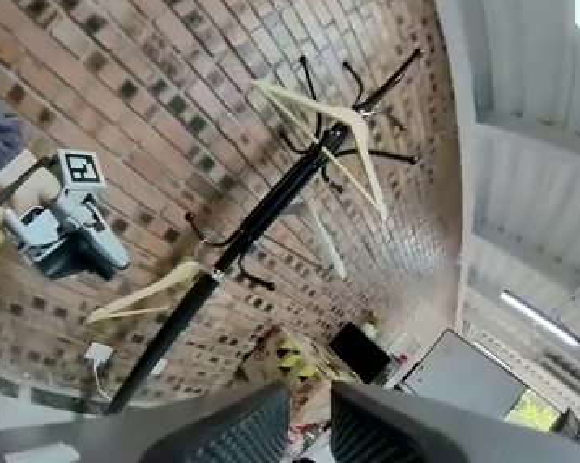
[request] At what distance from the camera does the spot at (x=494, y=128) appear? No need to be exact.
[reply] About 1385mm
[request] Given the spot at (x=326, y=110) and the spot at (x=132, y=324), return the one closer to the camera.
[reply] The spot at (x=326, y=110)
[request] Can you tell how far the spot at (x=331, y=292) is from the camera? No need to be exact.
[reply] About 1303mm
